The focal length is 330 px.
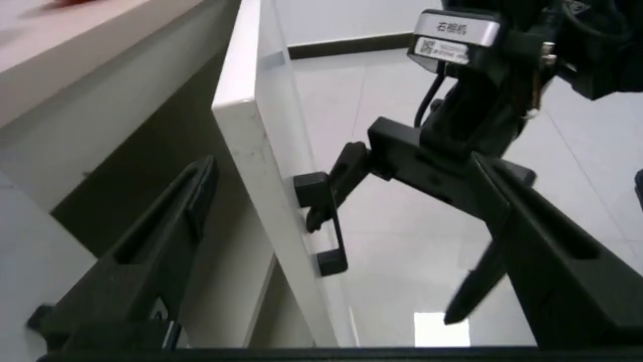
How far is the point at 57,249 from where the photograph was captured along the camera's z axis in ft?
0.612

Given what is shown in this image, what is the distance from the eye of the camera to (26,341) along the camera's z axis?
17.0cm

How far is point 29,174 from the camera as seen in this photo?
0.557ft

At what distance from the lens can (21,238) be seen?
0.169 m

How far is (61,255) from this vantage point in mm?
189

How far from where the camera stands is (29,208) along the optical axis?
172mm

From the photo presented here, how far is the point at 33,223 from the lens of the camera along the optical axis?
0.573 feet

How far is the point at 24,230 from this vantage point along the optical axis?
170mm
